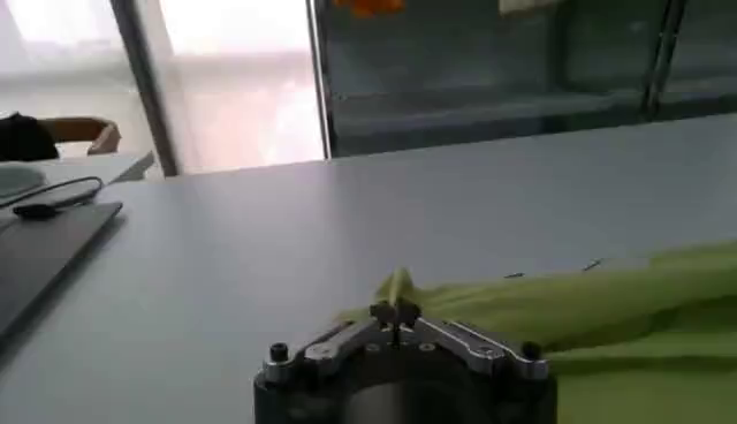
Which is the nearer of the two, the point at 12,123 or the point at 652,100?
the point at 652,100

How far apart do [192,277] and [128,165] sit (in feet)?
1.460

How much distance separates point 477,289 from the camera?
24.9cm

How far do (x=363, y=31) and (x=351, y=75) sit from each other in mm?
153

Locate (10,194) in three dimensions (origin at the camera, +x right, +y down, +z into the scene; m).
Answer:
(-0.513, -0.032, 0.540)

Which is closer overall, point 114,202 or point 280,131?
point 114,202

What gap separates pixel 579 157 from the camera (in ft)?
1.714

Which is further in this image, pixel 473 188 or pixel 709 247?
pixel 473 188

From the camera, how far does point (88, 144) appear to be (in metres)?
1.527

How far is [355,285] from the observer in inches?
11.43

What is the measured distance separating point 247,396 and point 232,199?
0.304 meters

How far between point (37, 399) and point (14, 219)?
309 mm

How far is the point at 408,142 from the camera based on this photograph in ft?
4.944

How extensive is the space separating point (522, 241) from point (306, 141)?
1.460 metres

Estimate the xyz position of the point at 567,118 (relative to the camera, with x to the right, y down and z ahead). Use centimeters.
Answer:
(77.8, -38.9, 148.9)

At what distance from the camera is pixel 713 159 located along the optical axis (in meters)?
0.478

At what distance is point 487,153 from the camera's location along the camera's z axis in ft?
1.843

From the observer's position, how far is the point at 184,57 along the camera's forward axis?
1512mm

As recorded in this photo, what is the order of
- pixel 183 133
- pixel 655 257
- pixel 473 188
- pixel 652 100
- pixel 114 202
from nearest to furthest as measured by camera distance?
1. pixel 655 257
2. pixel 473 188
3. pixel 114 202
4. pixel 652 100
5. pixel 183 133

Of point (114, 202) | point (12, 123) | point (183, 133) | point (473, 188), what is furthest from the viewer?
point (183, 133)

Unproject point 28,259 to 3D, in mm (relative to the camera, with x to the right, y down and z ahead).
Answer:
(-302, 38, 333)

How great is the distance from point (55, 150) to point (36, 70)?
0.354m

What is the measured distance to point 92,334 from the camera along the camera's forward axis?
0.259m
